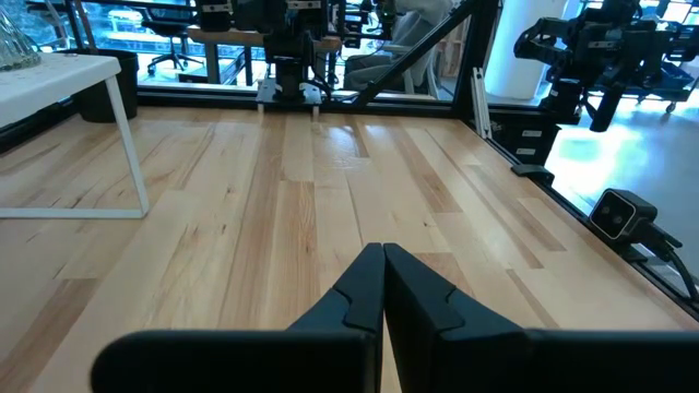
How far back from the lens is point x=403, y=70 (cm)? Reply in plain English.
From the lens, point x=403, y=70 is about 74 centimeters away.
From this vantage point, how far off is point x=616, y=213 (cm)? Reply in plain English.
Point x=616, y=213 appears at a camera distance of 40 centimeters.
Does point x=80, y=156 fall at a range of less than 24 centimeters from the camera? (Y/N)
N.
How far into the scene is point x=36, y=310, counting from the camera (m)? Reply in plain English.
The distance between the lens and point x=36, y=310 is 0.27 meters.
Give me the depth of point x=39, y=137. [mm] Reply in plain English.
Point x=39, y=137 is at a depth of 546 millimeters.
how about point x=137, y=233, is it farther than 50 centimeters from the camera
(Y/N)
N.
